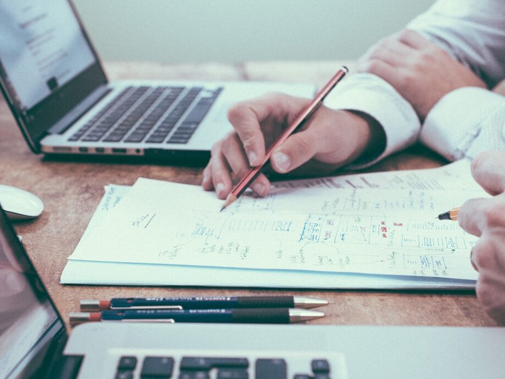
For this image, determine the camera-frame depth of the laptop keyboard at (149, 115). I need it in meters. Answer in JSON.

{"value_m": 0.712}

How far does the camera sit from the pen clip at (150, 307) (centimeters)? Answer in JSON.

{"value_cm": 47.7}

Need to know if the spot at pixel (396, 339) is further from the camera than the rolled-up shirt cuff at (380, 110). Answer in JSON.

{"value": false}

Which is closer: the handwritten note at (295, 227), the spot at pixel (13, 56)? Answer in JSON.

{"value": "handwritten note at (295, 227)"}

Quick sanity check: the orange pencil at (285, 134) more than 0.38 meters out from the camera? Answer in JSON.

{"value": true}

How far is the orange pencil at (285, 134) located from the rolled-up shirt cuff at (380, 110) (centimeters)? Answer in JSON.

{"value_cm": 10.7}

